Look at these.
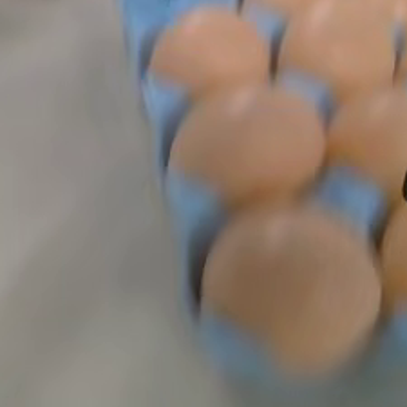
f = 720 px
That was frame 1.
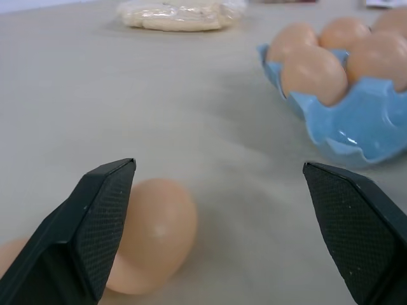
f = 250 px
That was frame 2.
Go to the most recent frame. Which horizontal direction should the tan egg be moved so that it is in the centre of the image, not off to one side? left
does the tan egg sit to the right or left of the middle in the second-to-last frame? right
